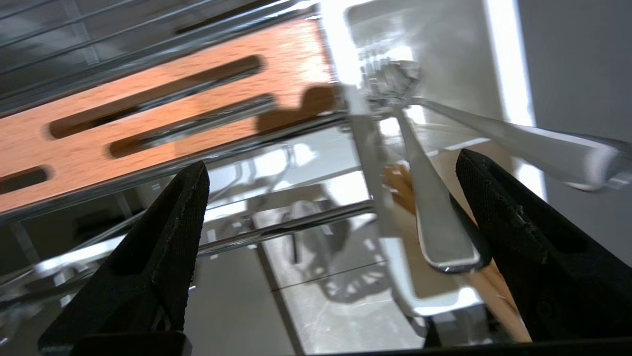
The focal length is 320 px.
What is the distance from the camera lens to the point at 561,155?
11.7 cm

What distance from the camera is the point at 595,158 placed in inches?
4.19

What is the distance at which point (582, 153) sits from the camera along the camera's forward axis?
0.362 feet

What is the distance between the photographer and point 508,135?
0.140m

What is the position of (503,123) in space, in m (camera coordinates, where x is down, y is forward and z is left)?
(-0.025, 0.144, -0.086)

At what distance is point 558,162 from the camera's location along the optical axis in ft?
0.382

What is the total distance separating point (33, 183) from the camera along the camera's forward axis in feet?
0.544

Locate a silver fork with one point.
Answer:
[434,198]

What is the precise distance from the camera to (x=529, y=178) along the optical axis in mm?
147

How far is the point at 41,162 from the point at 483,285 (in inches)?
8.97

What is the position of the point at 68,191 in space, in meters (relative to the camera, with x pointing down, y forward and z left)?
(0.007, 0.166, 0.127)

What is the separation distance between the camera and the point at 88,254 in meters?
0.266
